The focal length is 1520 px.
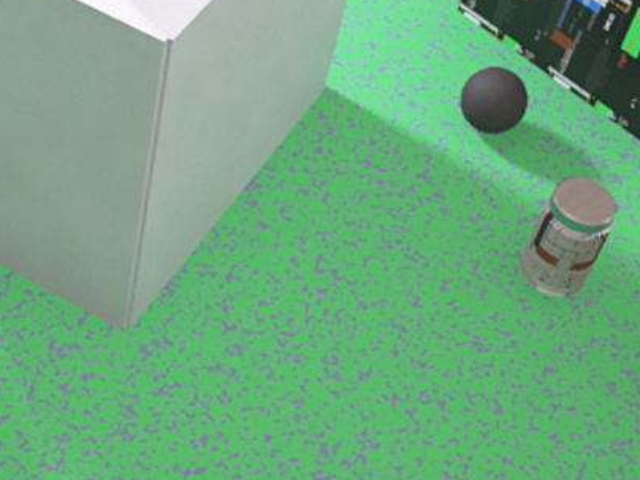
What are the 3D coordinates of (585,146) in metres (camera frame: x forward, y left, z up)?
(1.562, -0.267, 0.094)

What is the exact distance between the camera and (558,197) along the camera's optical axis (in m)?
1.355

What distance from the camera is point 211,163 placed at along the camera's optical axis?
129.4 cm

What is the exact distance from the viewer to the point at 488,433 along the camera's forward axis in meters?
1.299

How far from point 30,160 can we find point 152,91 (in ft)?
0.546

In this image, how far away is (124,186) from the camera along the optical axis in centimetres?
117.3

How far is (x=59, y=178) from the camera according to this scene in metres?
1.204

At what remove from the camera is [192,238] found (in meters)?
1.350

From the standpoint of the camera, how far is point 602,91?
1.585 metres

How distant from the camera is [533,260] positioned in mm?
1398

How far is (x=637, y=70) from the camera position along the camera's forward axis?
1.542 meters

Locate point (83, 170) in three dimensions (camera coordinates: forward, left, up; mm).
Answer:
(1184, 186, 55)

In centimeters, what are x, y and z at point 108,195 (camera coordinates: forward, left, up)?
(118.9, 16.7, 3.5)
